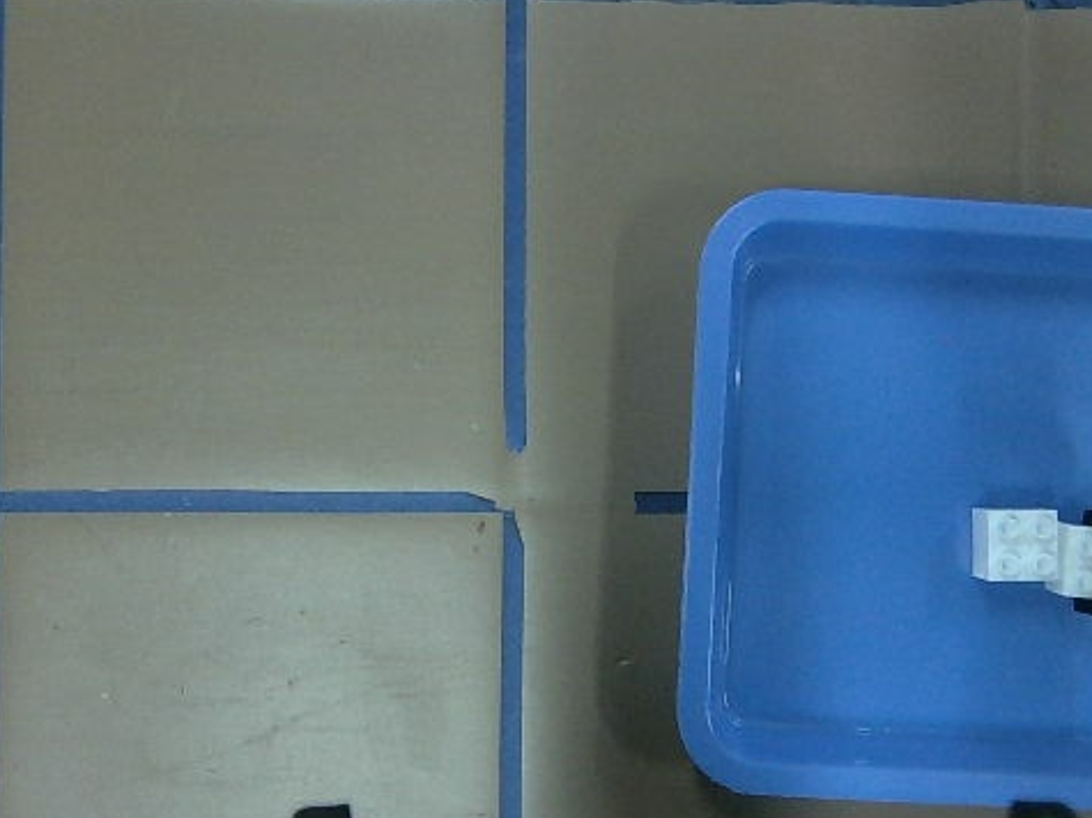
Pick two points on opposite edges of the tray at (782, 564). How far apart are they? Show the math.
True span ≈ 26.3 cm
Opposite edges: (1003, 801), (1031, 207)
Span in pixels = sqrt((1031 - 1003)^2 + (801 - 207)^2) = 595 px
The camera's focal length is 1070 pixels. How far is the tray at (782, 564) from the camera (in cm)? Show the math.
Depth = focal length * true span / span in pixels = 1070 * 26.3 / 595 = 47.3 cm
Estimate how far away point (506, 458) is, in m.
0.494
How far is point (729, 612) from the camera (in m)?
0.495
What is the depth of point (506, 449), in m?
0.494
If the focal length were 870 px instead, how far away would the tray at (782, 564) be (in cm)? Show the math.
Depth = focal length * true span / span in pixels = 870 * 26.3 / 595 = 38.5 cm
